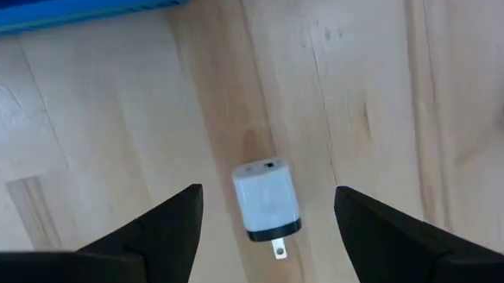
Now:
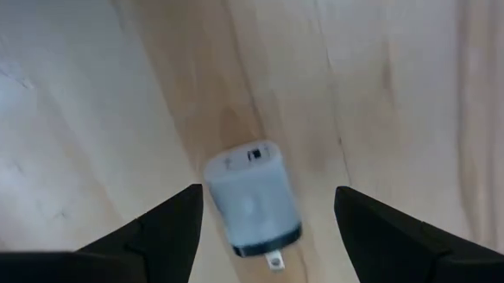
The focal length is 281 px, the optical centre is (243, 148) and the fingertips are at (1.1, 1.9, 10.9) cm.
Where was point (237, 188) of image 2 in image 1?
[254, 187]
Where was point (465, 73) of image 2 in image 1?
[419, 116]
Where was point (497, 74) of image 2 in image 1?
[441, 118]
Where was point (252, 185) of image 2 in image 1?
[265, 186]
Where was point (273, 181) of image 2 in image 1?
[281, 184]
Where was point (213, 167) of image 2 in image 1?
[237, 172]
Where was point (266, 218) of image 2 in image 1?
[274, 211]
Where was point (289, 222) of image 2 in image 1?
[292, 214]
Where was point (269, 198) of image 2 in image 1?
[278, 195]
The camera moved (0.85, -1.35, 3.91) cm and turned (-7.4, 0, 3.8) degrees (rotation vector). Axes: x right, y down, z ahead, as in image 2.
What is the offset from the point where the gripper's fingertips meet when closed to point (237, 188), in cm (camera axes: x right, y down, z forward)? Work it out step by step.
Match in image 1: (254, 187)
Lens distortion: small
Corrected for the turn = (254, 187) rotated by (7.4, 0, -3.8) degrees = (255, 150)
Shift in y = 150 - 188 = -38 px
Pixels from centre = 150 - 148 = 2 px
Depth = (focal length × move down - pixels from centre × move ahead) / shift = (281 × (-1.35) - 2 × 3.91) / (-38) = (-379.35 - 7.82) / (-38) = -387.17 / (-38) = 10.2 cm
Right of the camera = (x - centre x) × depth / focal length = (237 - 243) × 10.2 / 281 = -0.2 cm
Down from the camera = (y - centre y) × depth / focal length = (188 - 148) × 10.2 / 281 = 1.5 cm
Offset = (right, down, depth) - fingertips = (-0.2, 1.5, 10.2) - (1.1, 1.9, 10.9) = (-1.3, -0.4, -0.7) cm
Would closing now pinch that exact spot? yes
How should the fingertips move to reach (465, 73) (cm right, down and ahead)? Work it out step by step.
Match in image 1: (419, 116)
Lens distortion: small
Corrected for the turn = (419, 116) rotated by (7.4, 0, -3.8) degrees = (420, 66)
Shift in x = 420 - 465 = -45 px
Pixels from centre = 420 - 243 = 177 px
Depth = (focal length × move right - pixels from centre × move ahead) / shift = (281 × 0.85 - 177 × 3.91) / (-45) = (238.85 - 692.07) / (-45) = -453.22 / (-45) = 10.1 cm
Right of the camera = (x - centre x) × depth / focal length = (465 - 243) × 10.1 / 281 = 8.0 cm
Down from the camera = (y - centre y) × depth / focal length = (73 - 148) × 10.1 / 281 = -2.7 cm
Offset = (right, down, depth) - fingertips = (8.0, -2.7, 10.1) - (1.1, 1.9, 10.9) = (6.9, -4.6, -0.8) cm
Would closing now pinch that exact spot? no
